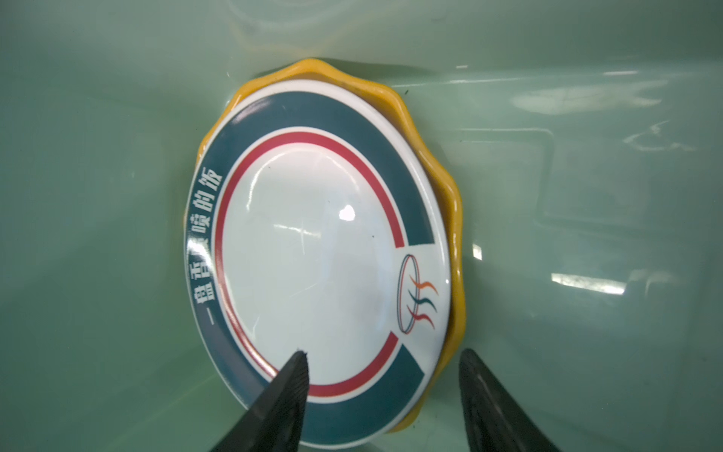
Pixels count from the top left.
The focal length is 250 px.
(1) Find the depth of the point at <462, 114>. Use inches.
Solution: 4.8in
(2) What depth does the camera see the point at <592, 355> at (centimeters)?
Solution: 10.6cm
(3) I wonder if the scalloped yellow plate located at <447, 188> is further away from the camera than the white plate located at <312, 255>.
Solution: No
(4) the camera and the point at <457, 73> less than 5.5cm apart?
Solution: No
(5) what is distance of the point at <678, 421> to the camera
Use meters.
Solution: 0.096m
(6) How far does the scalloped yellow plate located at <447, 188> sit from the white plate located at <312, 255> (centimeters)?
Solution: 8.1cm
